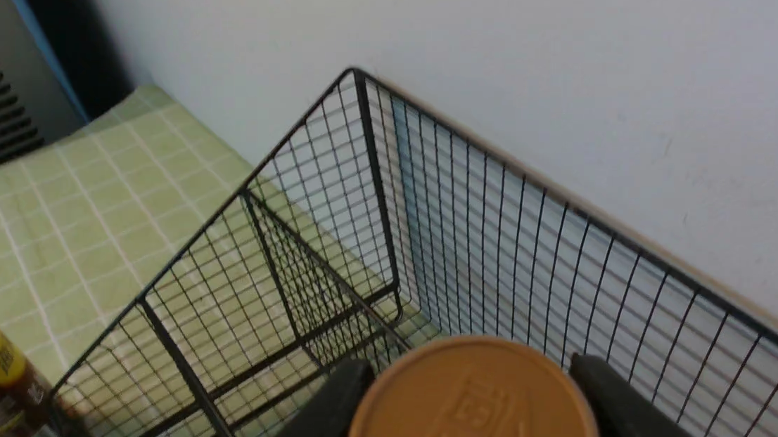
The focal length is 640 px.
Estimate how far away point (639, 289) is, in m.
0.296
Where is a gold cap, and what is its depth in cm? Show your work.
Location: (473, 413)
Opposite edges: (357, 407), (590, 407)
Apparent size = 590 - 357 = 233 px
Real size ≈ 3.4 cm
Distance = focal length · real size / apparent size = 640 · 3.4 / 233 = 9.3 cm
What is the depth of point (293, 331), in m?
0.551
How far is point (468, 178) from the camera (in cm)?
36.2
